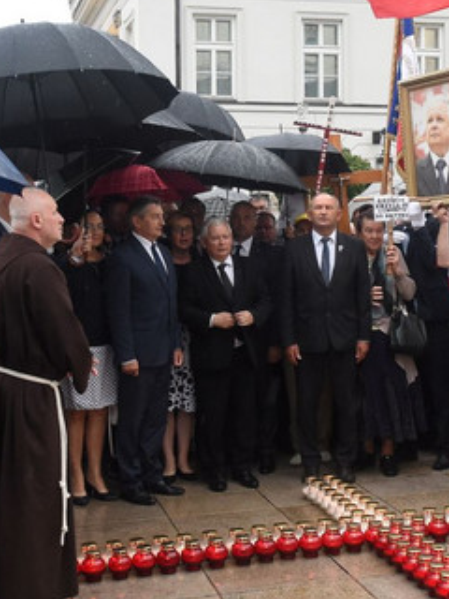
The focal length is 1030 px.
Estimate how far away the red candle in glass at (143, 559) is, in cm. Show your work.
Edge pixels: (142, 541), (142, 576)
Real span ≈ 18.7 cm
Span in the image = 576 − 541 = 35 px
Depth = focal length × real span / span in the image = 1030 × 18.7 / 35 = 550.3 cm
